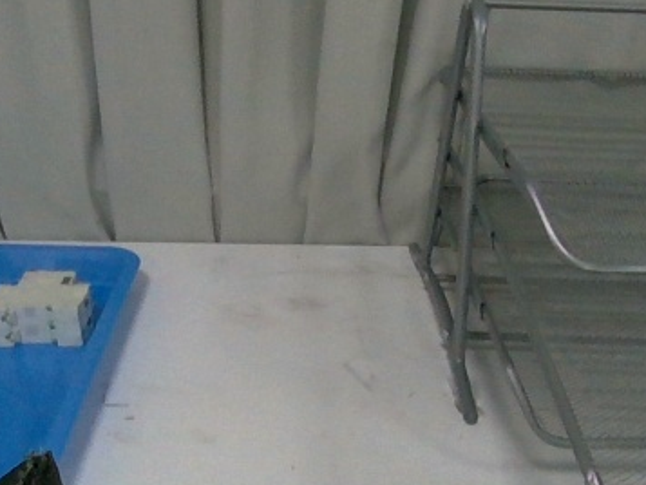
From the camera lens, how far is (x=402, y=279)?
717 millimetres

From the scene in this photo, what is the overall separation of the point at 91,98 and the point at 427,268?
0.360 meters

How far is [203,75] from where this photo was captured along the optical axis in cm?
68.4

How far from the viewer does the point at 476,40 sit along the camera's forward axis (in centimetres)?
53.5

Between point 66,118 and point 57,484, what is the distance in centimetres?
63.8

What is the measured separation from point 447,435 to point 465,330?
0.092 metres

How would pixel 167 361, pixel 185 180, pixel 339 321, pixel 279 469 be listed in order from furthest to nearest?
1. pixel 185 180
2. pixel 339 321
3. pixel 167 361
4. pixel 279 469

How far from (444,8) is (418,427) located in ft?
1.191

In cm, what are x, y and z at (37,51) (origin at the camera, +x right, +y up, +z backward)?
(-25.7, 17.1, -65.0)

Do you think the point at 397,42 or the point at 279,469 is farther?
the point at 397,42

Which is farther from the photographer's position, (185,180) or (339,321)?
(185,180)

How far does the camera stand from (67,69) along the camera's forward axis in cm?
65.8

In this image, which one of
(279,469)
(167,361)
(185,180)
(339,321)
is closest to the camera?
(279,469)

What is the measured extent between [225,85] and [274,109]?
2.04 inches

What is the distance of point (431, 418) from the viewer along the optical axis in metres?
0.521

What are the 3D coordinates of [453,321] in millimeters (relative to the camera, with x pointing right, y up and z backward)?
(111, -68, -624)

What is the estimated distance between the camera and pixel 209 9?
0.652 metres

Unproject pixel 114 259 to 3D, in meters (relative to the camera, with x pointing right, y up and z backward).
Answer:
(-0.198, -0.017, -0.677)

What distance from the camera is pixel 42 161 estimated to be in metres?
0.705

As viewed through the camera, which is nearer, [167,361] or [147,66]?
[167,361]

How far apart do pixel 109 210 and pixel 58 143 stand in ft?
0.291

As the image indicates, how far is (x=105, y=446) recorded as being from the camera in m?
0.477

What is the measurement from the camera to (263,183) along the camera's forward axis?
734mm
